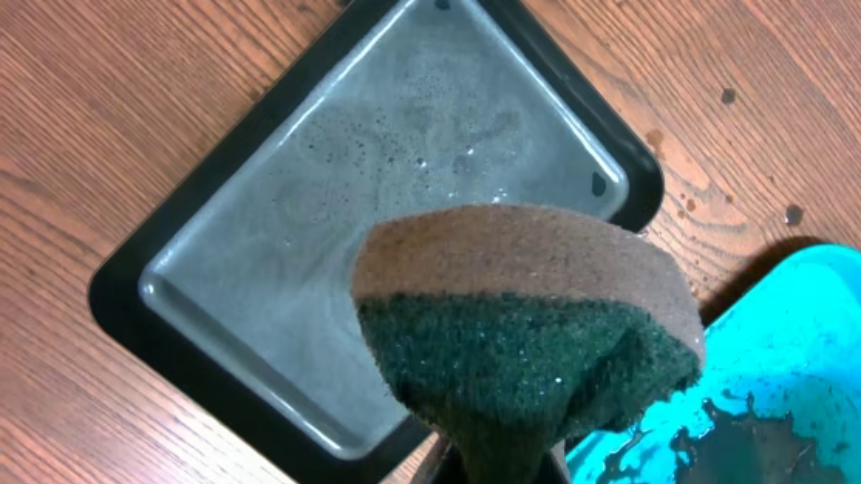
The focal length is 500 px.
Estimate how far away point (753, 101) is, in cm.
30.9
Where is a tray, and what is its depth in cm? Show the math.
Position in the image: (435, 110)
Edges: (198, 402), (562, 53)
Apparent size = sqrt((562 - 198)^2 + (402 - 53)^2) = 504 px
Real size: about 27.3 cm
Depth = focal length * real size / apparent size = 500 * 27.3 / 504 = 27.1 cm
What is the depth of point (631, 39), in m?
0.29
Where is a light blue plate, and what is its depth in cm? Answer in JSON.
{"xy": [820, 345], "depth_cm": 34.1}
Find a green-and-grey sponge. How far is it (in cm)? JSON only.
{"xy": [530, 323], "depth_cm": 6.4}
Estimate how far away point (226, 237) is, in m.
0.28
